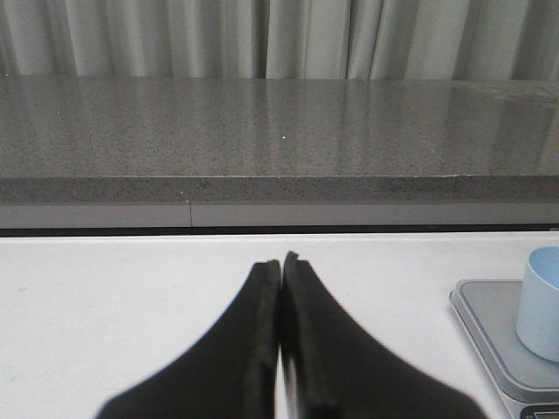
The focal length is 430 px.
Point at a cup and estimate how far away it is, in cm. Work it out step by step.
Pixel: (538, 310)
Edge pixels: (537, 249), (537, 354)
Size in the image = 354 - 249 = 105 px
Physical size ≈ 9.4 cm
Depth = focal length × physical size / size in the image = 430 × 9.4 / 105 = 38.5 cm
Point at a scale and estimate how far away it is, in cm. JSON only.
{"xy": [525, 379], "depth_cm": 36.5}
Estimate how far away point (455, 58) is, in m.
1.152
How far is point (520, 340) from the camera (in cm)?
40.1
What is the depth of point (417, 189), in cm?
60.0
